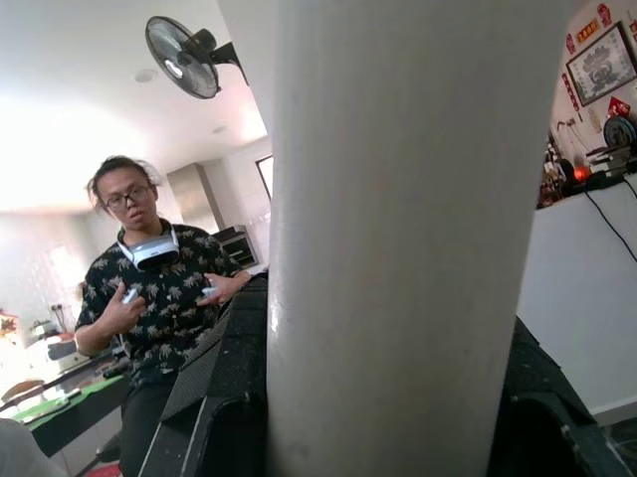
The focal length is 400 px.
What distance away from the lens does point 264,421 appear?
6.1cm

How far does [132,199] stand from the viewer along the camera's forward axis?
1.25 metres

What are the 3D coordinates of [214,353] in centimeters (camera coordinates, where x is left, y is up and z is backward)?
(1.8, -1.9, -6.6)

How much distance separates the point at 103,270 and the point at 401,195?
1405 mm

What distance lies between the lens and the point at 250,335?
0.223 ft

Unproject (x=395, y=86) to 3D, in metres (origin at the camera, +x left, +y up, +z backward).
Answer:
(-0.009, 0.019, -0.051)

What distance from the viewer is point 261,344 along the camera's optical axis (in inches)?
2.62

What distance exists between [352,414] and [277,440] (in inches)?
0.52

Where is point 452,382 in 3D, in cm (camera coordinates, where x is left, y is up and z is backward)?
(-1.7, -2.0, -5.5)

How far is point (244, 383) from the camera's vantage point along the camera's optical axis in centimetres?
6.0

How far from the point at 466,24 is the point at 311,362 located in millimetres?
48

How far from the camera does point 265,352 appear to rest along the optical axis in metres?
0.07

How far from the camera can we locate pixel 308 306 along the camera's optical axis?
0.06m

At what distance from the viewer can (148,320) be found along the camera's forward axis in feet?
4.04

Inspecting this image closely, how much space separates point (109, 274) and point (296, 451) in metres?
1.37

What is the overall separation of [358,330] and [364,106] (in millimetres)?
29

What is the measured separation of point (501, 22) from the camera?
0.05 metres

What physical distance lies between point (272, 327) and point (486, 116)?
0.135 feet
